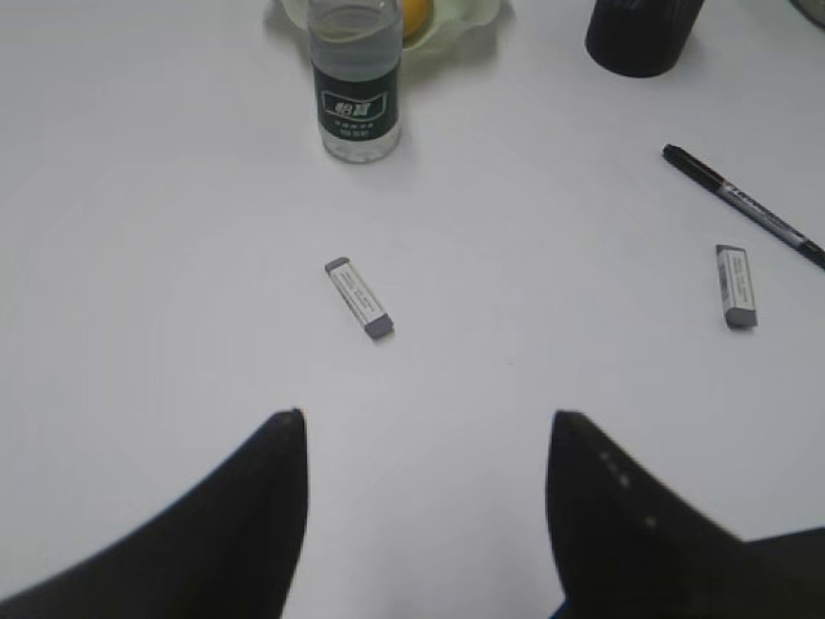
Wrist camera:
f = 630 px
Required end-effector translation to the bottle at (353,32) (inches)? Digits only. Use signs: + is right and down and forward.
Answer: -2, -3, +12
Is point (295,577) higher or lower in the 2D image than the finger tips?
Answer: lower
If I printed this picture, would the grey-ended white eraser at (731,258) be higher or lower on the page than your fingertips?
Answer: higher
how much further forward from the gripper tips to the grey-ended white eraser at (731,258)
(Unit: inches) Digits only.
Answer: 12
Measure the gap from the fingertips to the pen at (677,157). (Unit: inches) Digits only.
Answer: 16
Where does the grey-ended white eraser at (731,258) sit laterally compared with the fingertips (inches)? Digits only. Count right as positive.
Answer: +8
